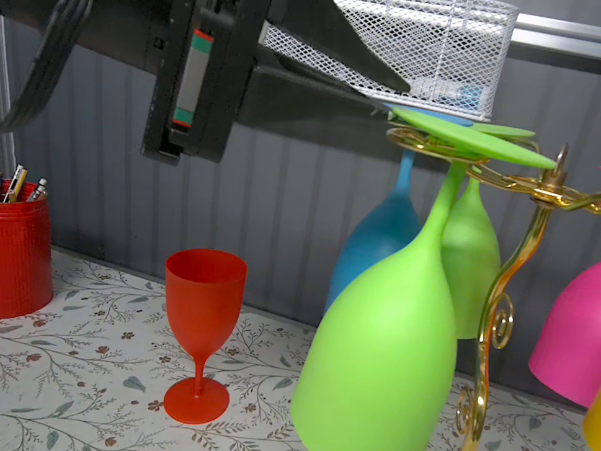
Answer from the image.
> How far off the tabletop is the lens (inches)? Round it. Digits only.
14
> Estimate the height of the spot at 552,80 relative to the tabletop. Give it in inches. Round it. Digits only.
16
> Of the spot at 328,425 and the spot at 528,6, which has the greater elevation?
spot at 528,6
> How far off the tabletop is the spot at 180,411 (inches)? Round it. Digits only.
0
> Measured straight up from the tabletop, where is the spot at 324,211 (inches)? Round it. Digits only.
7
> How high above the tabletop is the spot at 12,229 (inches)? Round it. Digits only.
5
